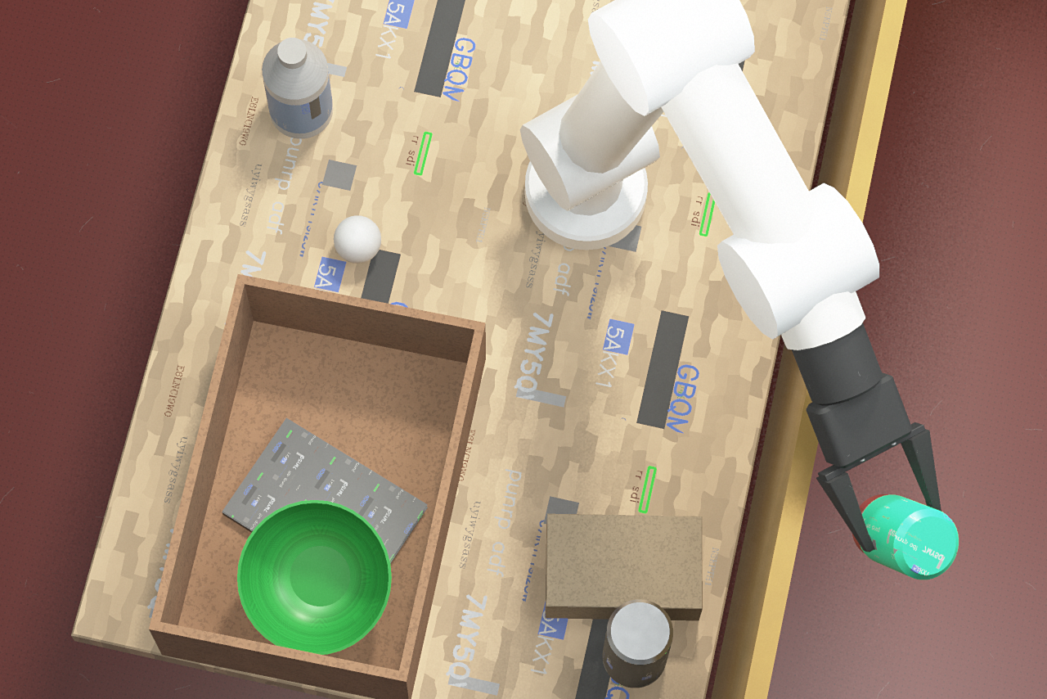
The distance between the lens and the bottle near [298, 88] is 3.03 m.
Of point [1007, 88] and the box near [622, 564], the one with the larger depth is point [1007, 88].
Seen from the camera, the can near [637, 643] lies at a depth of 2.84 m.
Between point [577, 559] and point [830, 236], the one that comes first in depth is point [830, 236].
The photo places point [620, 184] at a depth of 3.05 m.
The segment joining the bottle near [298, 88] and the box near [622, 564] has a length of 0.60 m.
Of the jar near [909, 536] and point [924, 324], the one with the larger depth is point [924, 324].
